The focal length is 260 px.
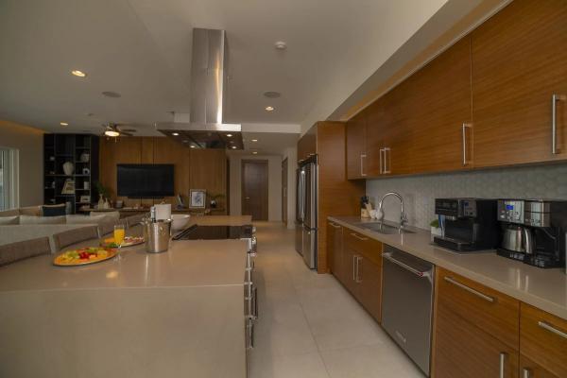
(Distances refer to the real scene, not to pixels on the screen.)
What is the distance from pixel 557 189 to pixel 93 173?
309 inches

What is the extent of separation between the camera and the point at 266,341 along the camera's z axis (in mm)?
2053

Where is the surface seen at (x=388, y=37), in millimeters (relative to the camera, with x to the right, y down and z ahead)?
(778, -1120, 1917)

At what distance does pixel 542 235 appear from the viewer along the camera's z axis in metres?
1.28

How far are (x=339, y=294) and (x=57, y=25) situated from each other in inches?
144

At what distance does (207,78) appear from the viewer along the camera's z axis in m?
2.27

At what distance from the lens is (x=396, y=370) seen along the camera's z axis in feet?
5.69

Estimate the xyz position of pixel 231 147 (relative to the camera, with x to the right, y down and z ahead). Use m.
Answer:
(-0.57, -0.45, 2.82)

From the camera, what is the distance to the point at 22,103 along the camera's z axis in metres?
4.05

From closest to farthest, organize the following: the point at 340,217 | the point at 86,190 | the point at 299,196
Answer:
the point at 340,217 → the point at 299,196 → the point at 86,190

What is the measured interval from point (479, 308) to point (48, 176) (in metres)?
8.21

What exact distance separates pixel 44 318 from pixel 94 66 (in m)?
2.80

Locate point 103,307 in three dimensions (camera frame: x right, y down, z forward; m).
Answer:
(-0.76, 0.50, 1.10)

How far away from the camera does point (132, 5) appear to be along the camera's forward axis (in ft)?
6.07

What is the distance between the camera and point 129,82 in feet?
10.8

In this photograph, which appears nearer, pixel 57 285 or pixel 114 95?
pixel 57 285

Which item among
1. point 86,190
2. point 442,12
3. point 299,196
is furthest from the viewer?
point 86,190

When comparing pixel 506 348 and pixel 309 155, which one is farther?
pixel 309 155

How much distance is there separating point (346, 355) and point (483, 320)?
3.35 ft

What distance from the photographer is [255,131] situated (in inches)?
212

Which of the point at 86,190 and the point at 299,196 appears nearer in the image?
the point at 299,196

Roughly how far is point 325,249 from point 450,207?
2.23 m

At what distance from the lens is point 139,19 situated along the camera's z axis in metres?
2.03
